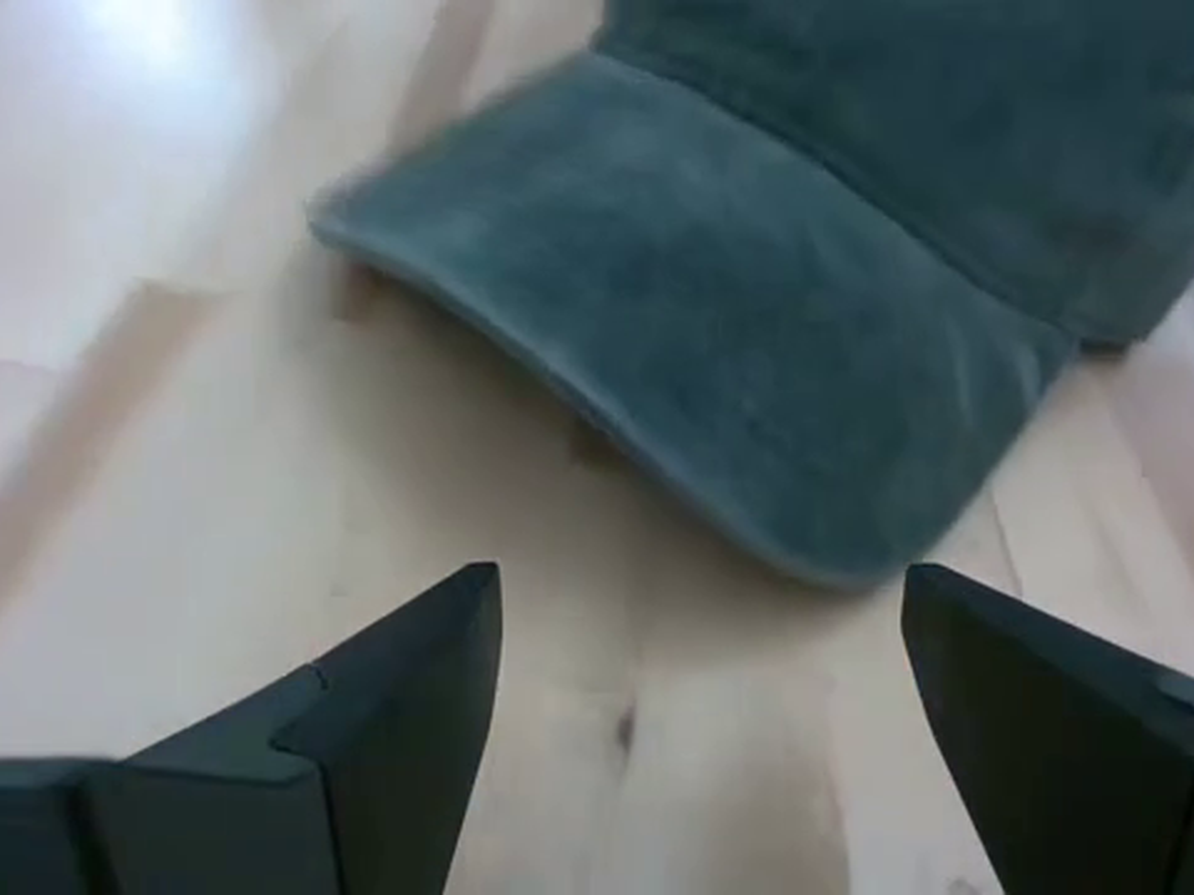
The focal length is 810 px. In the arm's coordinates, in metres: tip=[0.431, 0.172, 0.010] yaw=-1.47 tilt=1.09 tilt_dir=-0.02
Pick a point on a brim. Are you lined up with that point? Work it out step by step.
Brim: pixel (749, 324)
Spot straight below the gripper: (655, 673)
Gap right in the picture ≈ 0.007 m
Gap up in the picture ≈ 0.046 m
Picture right, in the arm's axes = (cos(yaw), sin(yaw)) = (cos(-1.47), sin(-1.47)) = (0.101, -0.995)
Picture up, in the arm's axes = (-sin(yaw), cos(yaw)) = (0.995, 0.101)
Move = gap right · picture right + gap up · picture up = 0.007 · (0.101, -0.995) + 0.046 · (0.995, 0.101) = (0.046, -0.002) m
New position = tip + move = (0.431, 0.172) + (0.046, -0.002) = (0.477, 0.170) m
Length of the move = √(0.046² + (-0.002)²) = 0.046 m
Lined up (within 0.02 m)? 0.046 ≥ 0.02, so no
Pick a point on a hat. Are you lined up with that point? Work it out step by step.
Hat: pixel (799, 224)
Spot straight below the gripper: (655, 673)
Gap right in the picture ≈ 0.016 m
Gap up in the picture ≈ 0.068 m
Picture right, in the arm's axes = (cos(yaw), sin(yaw)) = (cos(-1.47), sin(-1.47)) = (0.101, -0.995)
Picture up, in the arm's axes = (-sin(yaw), cos(yaw)) = (0.995, 0.101)
Move = gap right · picture right + gap up · picture up = 0.016 · (0.101, -0.995) + 0.068 · (0.995, 0.101) = (0.069, -0.009) m
New position = tip + move = (0.431, 0.172) + (0.069, -0.009) = (0.500, 0.163) m
Length of the move = √(0.069² + (-0.009)²) = 0.070 m
Lined up (within 0.02 m)? 0.070 ≥ 0.02, so no
